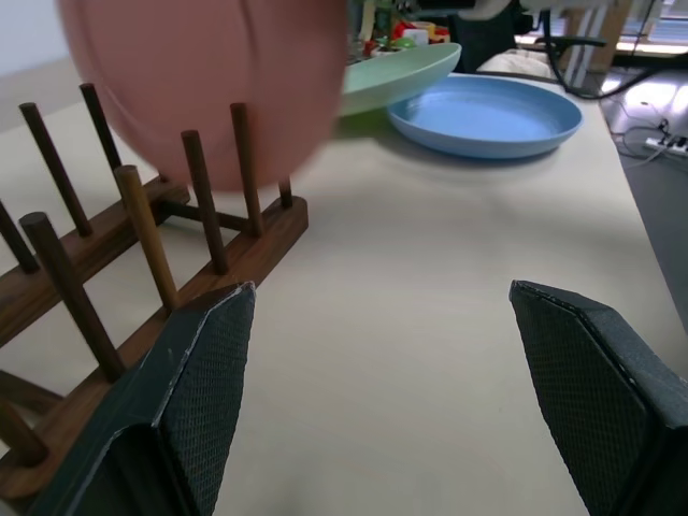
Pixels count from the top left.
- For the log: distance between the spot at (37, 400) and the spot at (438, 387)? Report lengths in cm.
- It comes to 18.5 centimeters.
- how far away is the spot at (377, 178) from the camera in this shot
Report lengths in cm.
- The depth is 36.8 centimeters.
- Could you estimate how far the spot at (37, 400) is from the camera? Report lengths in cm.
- The depth is 19.2 centimeters.
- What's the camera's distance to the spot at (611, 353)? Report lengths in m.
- Close to 0.067 meters.
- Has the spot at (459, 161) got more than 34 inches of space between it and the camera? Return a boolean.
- False
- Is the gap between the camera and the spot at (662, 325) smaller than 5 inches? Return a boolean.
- False
